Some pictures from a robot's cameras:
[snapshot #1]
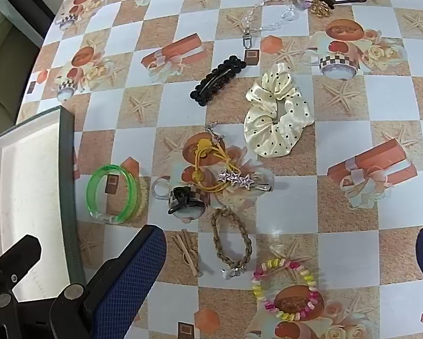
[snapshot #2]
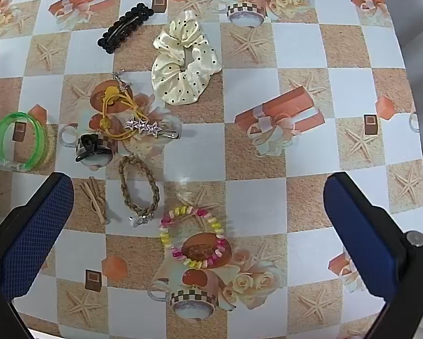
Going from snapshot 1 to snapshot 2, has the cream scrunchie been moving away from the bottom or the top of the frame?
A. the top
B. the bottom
B. the bottom
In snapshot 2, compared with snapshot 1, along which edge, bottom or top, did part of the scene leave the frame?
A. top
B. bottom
A. top
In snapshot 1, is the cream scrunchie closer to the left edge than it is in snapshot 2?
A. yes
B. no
B. no
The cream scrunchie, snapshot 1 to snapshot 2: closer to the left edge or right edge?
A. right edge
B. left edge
B. left edge
